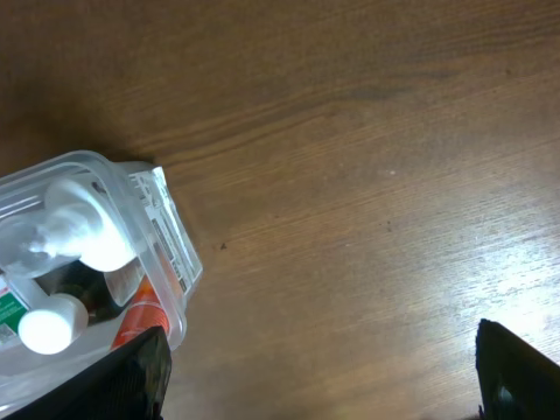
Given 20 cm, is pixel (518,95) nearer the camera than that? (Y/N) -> N
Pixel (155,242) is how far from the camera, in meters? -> Maybe 0.242 m.
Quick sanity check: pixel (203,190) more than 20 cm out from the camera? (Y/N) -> Y
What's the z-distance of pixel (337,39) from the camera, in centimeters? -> 29.1 cm, roughly.
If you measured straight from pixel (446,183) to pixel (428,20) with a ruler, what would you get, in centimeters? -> approx 13.0 cm
